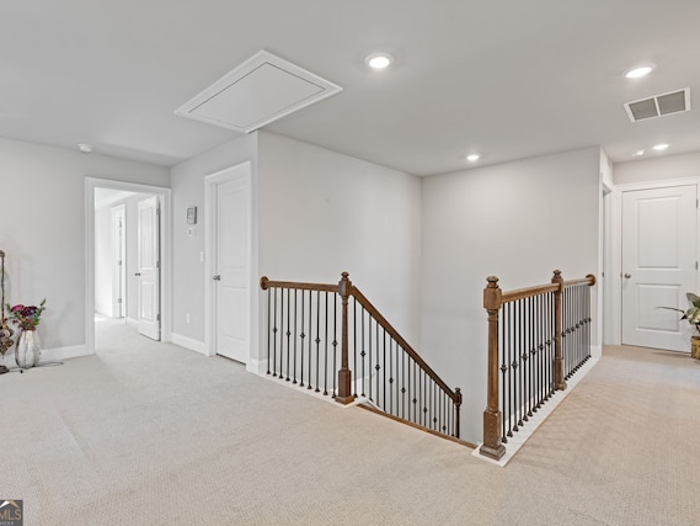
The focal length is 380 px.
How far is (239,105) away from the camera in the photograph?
3030 mm

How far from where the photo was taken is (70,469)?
78.2 inches

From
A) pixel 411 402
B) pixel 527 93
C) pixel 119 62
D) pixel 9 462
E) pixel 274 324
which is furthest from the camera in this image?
pixel 411 402

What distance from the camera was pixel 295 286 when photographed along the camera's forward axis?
3.39m

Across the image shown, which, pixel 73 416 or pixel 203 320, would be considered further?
pixel 203 320

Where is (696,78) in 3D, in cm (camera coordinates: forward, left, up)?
(276, -242, 129)

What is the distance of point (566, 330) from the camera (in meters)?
3.65

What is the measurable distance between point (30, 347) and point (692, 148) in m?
7.47

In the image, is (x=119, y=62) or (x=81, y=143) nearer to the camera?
(x=119, y=62)

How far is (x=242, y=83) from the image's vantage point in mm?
2675

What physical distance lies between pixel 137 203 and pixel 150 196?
3.40ft

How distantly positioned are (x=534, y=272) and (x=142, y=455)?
4480 mm

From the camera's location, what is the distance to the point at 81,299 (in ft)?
14.3

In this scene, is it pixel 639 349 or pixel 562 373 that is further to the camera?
pixel 639 349

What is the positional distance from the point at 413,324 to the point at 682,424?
3.44 metres

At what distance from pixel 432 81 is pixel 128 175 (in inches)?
154

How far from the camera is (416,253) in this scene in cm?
591

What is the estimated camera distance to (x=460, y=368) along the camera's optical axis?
5446 mm

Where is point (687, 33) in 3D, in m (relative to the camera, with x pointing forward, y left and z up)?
(2.22, -1.89, 1.28)

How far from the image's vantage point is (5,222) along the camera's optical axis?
12.7 ft

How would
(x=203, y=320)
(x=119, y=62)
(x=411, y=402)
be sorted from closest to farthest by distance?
(x=119, y=62)
(x=203, y=320)
(x=411, y=402)

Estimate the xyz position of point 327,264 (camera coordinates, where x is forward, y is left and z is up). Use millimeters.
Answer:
(4459, 263, -15)

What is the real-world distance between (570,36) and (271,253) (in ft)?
9.36
